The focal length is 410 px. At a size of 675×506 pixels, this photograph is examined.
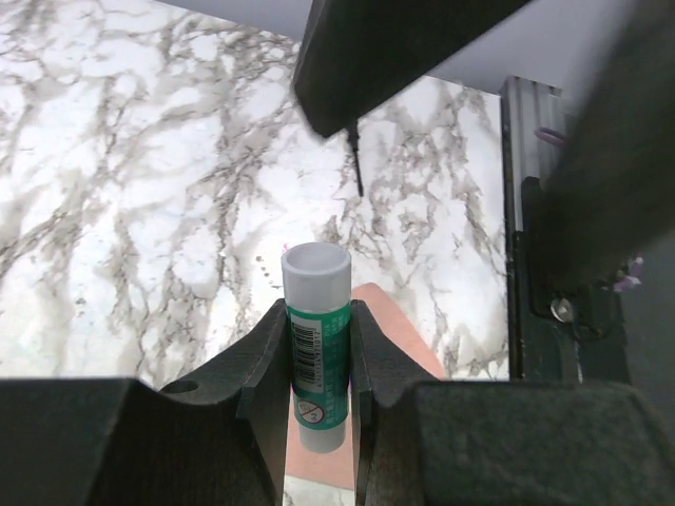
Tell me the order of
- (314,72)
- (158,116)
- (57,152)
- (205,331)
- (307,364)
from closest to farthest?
(314,72) → (307,364) → (205,331) → (57,152) → (158,116)

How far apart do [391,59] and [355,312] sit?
0.071 meters

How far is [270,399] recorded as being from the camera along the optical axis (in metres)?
0.064

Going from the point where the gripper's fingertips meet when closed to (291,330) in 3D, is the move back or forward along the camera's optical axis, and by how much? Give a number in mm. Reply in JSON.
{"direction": "back", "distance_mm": 39}

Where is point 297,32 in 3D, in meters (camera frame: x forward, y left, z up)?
(0.617, 0.065, 0.340)

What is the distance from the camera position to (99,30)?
0.547 m

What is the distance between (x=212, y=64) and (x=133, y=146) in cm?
17.1

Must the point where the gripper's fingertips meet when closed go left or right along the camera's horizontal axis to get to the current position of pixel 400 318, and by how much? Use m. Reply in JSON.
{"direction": "right", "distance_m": 0.067}

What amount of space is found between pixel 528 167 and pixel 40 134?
1.981 feet

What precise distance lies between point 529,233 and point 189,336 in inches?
16.09

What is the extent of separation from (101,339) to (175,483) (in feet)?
1.275

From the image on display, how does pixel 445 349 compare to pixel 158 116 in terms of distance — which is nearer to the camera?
pixel 445 349

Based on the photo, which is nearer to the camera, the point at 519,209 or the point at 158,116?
the point at 158,116

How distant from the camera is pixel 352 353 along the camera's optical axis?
0.094 meters

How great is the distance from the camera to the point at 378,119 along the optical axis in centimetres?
56.0

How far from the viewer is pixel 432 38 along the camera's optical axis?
0.287ft

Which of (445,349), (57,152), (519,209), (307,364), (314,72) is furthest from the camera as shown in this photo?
(519,209)

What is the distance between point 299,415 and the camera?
0.083 meters

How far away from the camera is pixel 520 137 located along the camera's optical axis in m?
0.595

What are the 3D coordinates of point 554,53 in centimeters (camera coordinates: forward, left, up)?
(60.7, -31.7, 30.5)

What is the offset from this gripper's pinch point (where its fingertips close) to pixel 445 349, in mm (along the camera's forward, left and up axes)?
(269, -113, -74)

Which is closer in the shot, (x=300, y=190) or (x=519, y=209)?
(x=300, y=190)

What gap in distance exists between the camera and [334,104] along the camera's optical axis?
0.272ft

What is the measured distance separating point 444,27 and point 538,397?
0.082m

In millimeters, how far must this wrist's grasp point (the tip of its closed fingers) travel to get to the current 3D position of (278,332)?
41

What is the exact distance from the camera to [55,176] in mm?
431

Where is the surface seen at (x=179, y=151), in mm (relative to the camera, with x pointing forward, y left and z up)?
(476, 186, 124)
